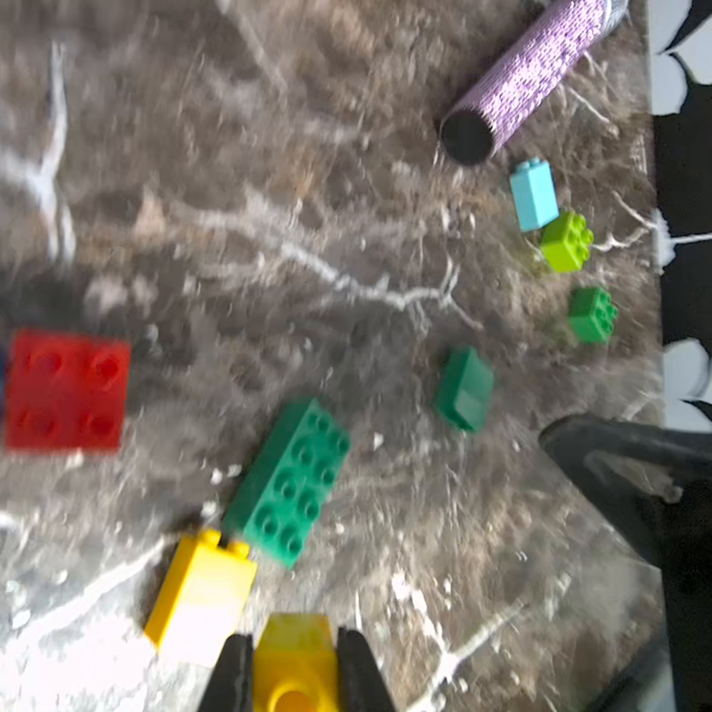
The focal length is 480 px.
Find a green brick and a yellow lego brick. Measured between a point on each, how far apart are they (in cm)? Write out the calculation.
Green brick: pixel (289, 484), depth ≈ 21.2 cm
Yellow lego brick: pixel (207, 582), depth ≈ 19.3 cm
Difference in the image plane ≈ 4.7 cm
Depth difference = 21.2 - 19.3 = 1.9 cm
Distance = √(difference in the image plane² + depth difference²) = √(4.7² + 1.9²) = 5.1 cm
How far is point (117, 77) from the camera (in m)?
0.19
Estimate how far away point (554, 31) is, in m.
0.32
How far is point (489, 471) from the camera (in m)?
0.34
